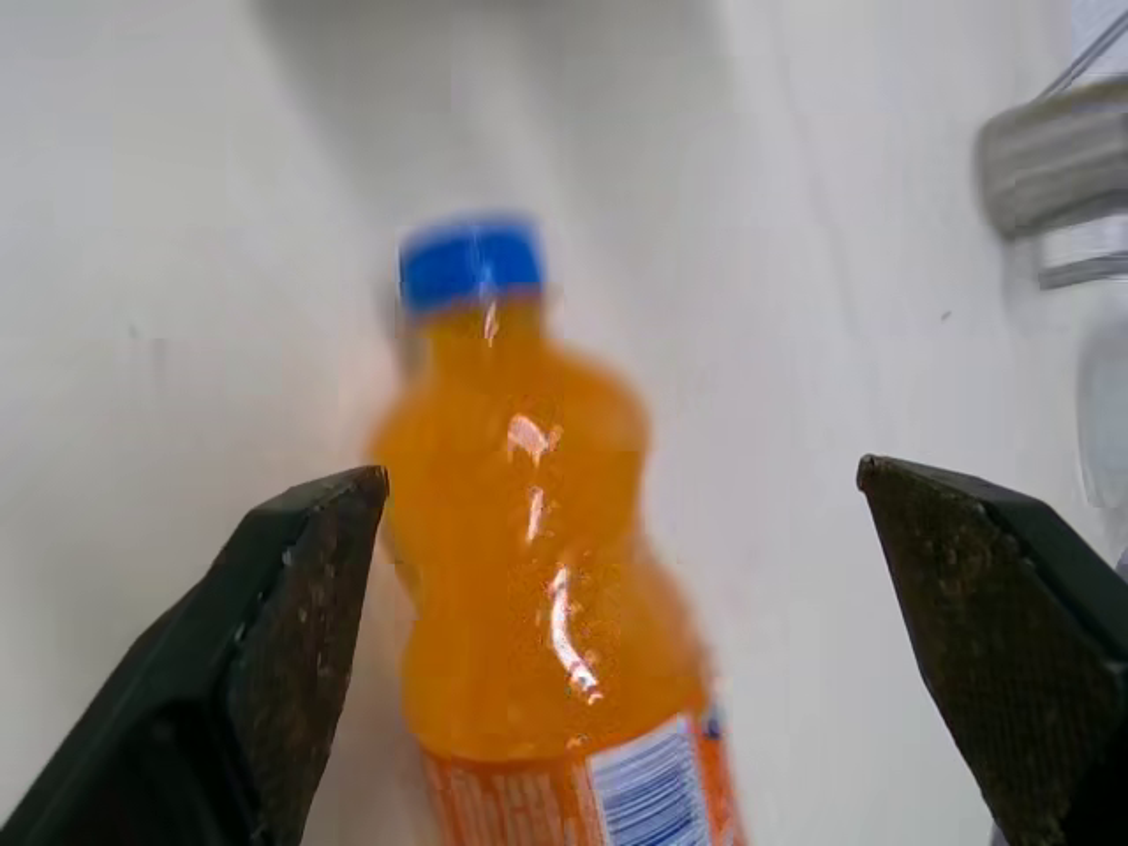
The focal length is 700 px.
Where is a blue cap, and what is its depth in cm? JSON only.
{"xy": [476, 259], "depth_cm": 13.7}
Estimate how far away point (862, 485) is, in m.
0.10
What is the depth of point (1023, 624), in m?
0.07
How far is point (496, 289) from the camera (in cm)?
13.7
